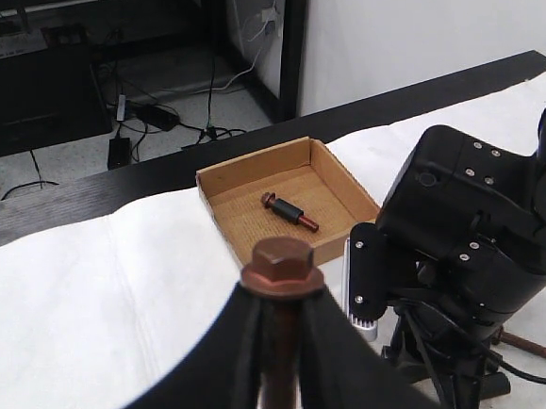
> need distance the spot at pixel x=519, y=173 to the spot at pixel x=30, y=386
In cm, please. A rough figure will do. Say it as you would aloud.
forty centimetres
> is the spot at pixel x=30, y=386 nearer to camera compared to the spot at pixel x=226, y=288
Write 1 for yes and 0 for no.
1
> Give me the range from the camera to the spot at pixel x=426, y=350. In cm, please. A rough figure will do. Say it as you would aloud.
thirty-two centimetres
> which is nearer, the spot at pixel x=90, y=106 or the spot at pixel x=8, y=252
the spot at pixel x=8, y=252
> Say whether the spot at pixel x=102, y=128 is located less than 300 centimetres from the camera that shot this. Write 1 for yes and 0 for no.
1
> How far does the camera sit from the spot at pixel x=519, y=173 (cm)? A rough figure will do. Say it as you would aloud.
twenty-six centimetres
